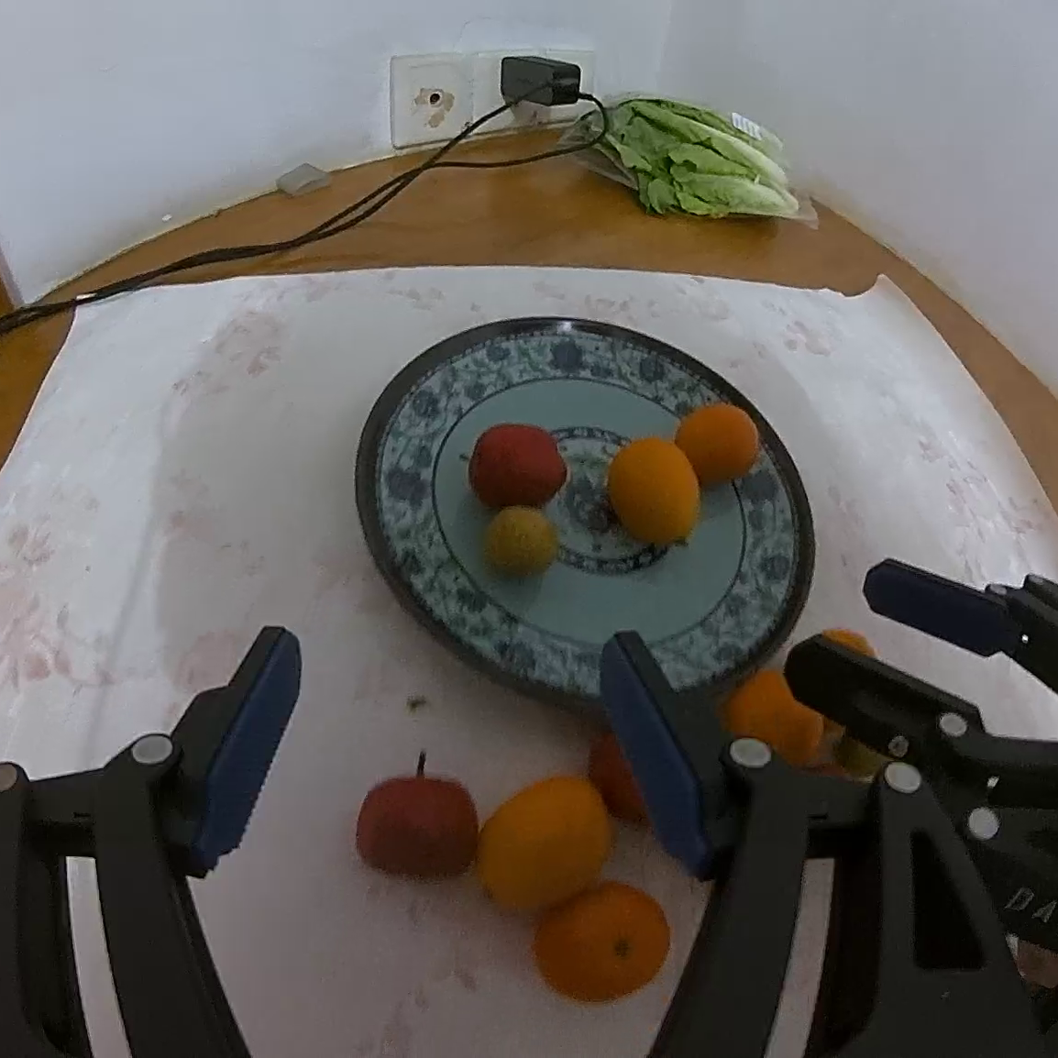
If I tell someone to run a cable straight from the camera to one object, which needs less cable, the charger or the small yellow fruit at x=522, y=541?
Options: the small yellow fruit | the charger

the small yellow fruit

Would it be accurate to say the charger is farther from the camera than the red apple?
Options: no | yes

yes

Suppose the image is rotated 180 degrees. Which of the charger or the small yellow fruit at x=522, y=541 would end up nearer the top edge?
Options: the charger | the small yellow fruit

the small yellow fruit

